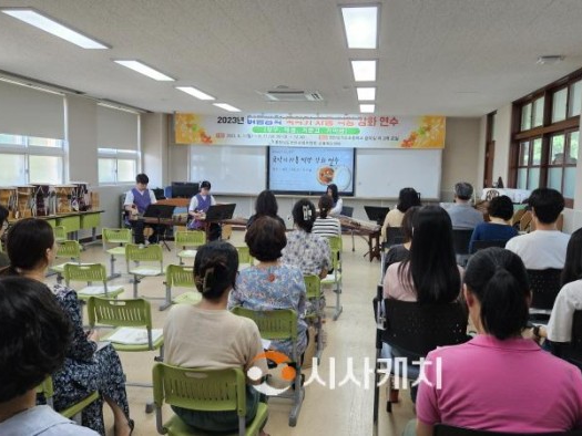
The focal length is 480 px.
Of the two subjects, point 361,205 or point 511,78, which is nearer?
point 511,78

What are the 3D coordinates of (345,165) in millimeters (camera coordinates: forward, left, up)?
(11056, -1264, 1222)

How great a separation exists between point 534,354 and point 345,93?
23.0 feet

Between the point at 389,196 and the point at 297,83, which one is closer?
the point at 297,83

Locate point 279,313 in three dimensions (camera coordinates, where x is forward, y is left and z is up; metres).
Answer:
(2.59, 0.06, -0.52)

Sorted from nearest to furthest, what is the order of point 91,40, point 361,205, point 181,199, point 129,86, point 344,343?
1. point 344,343
2. point 91,40
3. point 129,86
4. point 181,199
5. point 361,205

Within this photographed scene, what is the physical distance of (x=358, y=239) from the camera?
1035 centimetres

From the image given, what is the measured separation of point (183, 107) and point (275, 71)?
455cm

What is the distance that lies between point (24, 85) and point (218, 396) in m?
7.48

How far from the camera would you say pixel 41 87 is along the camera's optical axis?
7.73 metres

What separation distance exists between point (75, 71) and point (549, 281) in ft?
20.6

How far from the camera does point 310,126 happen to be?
1087cm

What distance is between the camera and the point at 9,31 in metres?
4.67

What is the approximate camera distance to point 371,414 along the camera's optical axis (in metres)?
2.90

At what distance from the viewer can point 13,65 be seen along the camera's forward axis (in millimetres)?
6354

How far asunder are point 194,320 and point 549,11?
3.60 meters

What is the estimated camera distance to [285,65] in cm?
590

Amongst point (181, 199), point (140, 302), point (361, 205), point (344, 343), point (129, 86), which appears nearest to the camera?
point (140, 302)

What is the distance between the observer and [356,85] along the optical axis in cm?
705

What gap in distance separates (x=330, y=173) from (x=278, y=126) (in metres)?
1.61

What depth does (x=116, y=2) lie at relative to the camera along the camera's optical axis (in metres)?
3.75

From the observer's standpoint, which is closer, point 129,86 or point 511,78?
point 511,78

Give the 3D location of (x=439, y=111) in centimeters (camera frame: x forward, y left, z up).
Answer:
(965, -303, 218)
